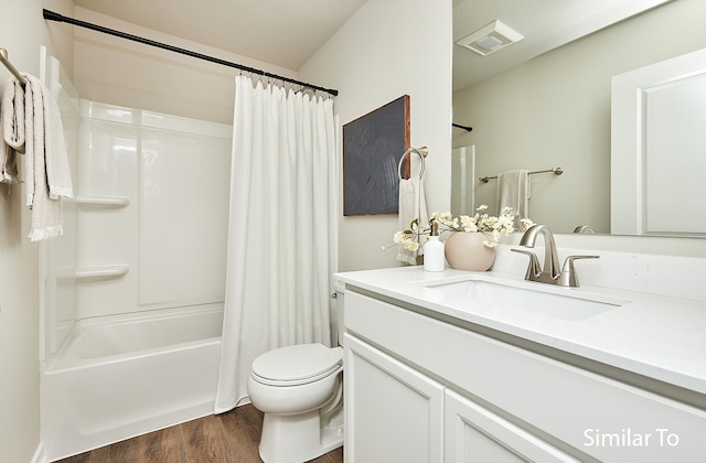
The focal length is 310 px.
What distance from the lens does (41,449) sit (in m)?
1.38

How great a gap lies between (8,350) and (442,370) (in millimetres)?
1480

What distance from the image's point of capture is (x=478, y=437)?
68cm

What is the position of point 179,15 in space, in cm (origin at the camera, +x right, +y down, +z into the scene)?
(-117, -145, 211)

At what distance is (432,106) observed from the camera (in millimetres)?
1495

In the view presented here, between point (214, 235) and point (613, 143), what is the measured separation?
2377mm

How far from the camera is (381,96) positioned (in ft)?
6.01

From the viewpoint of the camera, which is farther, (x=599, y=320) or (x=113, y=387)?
(x=113, y=387)

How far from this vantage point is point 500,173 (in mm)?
1259

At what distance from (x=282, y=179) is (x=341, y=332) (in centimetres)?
102

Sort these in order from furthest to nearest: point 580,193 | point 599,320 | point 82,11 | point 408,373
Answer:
point 82,11, point 580,193, point 408,373, point 599,320

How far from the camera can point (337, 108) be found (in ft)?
7.43

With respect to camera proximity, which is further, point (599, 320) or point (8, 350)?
point (8, 350)

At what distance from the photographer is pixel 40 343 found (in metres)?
1.43

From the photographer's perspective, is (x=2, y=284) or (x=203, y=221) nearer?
(x=2, y=284)

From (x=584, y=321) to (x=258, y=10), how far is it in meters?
2.38

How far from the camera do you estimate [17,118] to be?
41.1 inches

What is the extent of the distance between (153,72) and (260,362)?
7.39 ft

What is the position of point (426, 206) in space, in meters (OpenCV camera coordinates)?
(0.35, -0.12, 1.51)

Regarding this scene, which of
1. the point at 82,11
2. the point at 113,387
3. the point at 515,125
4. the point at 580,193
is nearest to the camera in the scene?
the point at 580,193

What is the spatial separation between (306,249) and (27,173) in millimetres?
1315

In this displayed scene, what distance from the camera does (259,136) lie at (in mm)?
1915

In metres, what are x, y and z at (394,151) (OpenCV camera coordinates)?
(0.23, -0.44, 1.72)
